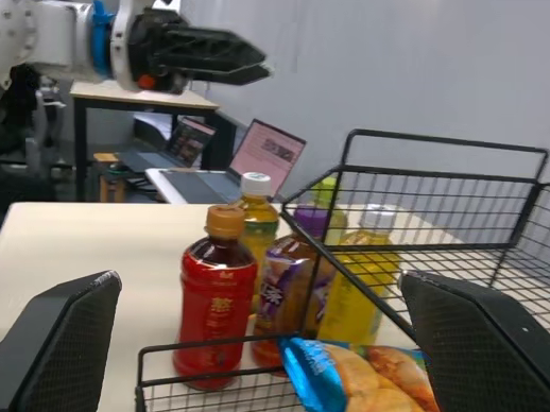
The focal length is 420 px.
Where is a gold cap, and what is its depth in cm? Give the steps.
Location: (223, 221)
Opposite edges: (207, 219), (243, 222)
Span in pixels = √((243 - 207)² + (222 - 219)²) = 36 px
Real span ≈ 2.8 cm
Distance = focal length × real span / span in pixels = 420 × 2.8 / 36 = 32.7 cm
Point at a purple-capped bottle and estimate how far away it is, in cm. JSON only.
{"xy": [291, 256], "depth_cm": 35.5}
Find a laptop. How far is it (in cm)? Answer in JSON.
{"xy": [270, 152], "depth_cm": 130.6}
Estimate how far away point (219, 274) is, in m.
0.319
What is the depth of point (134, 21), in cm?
32.9
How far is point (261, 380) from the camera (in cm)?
36.9
